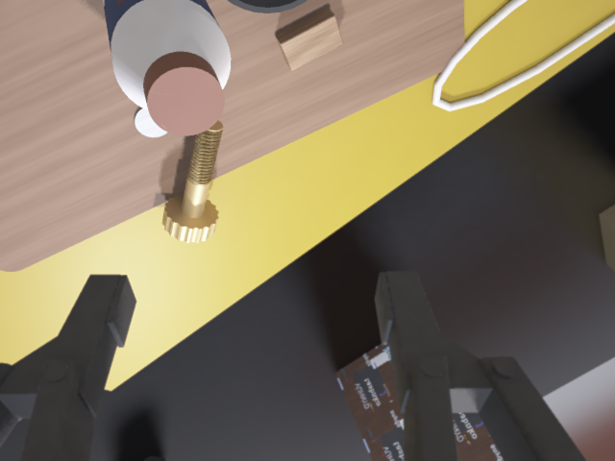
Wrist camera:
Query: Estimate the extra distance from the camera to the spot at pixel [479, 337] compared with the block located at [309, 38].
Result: approx. 238.9 centimeters
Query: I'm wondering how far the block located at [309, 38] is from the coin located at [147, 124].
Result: approx. 11.3 centimeters
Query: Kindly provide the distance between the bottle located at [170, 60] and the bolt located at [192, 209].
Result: approx. 16.1 centimeters
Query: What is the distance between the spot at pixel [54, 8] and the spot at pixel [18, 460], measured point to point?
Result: approx. 226.1 centimeters
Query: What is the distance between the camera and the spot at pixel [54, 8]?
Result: approx. 24.2 centimeters
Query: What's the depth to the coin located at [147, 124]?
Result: approx. 30.2 centimeters
